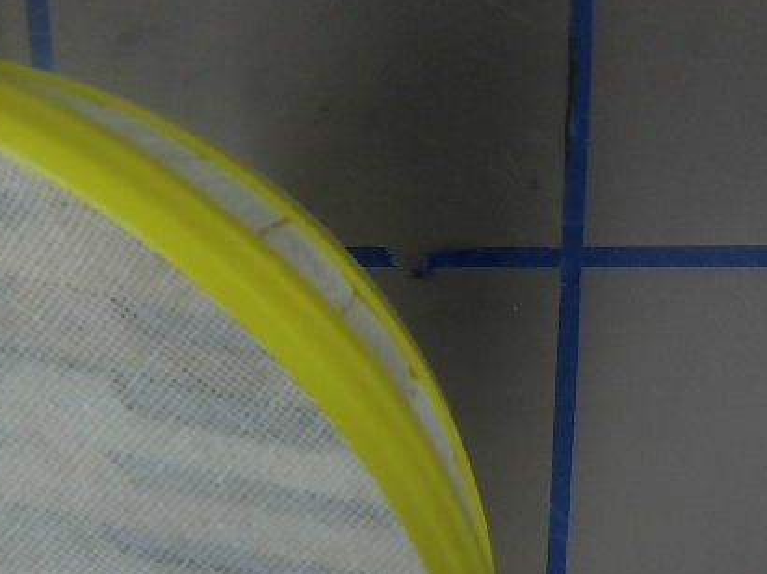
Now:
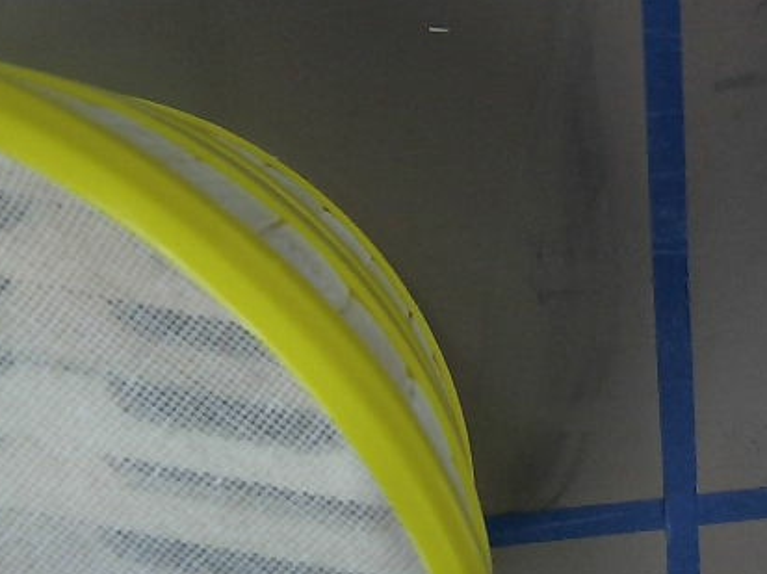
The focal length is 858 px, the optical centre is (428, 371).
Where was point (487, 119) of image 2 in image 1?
out of view
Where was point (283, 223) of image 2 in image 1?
moved
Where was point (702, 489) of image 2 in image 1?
hidden
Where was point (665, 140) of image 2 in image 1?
[34, 10]
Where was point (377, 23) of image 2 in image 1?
out of view
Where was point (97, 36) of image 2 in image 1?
out of view
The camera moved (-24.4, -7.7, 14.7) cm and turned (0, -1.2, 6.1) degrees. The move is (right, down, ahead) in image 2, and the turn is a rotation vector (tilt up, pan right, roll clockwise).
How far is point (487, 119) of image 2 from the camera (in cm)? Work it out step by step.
In image 1: out of view, so can't triangulate
Depth by eye: about 22.9 cm
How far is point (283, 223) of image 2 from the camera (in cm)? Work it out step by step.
In image 1: it moved, so can't triangulate
Depth by eye: about 13.2 cm
